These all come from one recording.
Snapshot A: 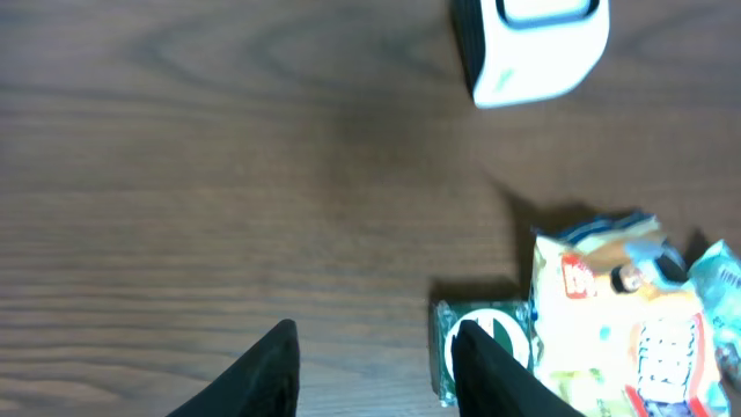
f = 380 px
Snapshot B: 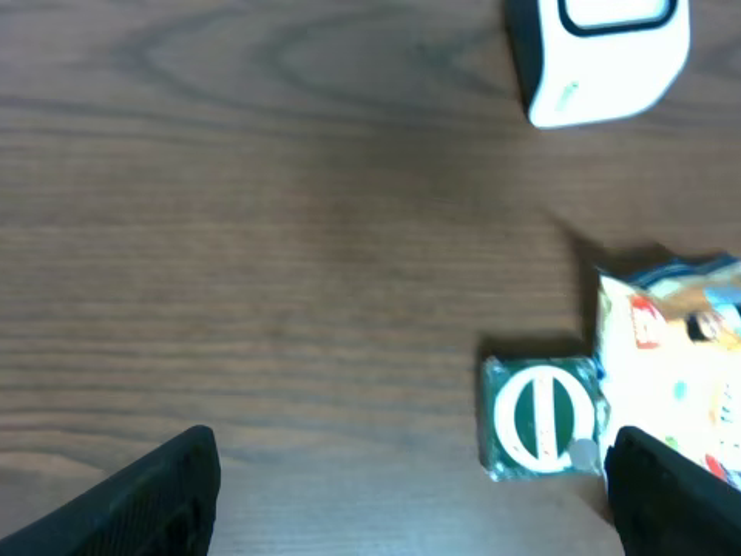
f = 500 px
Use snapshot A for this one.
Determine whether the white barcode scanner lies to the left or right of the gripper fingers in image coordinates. right
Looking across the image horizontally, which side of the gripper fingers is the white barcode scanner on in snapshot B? right
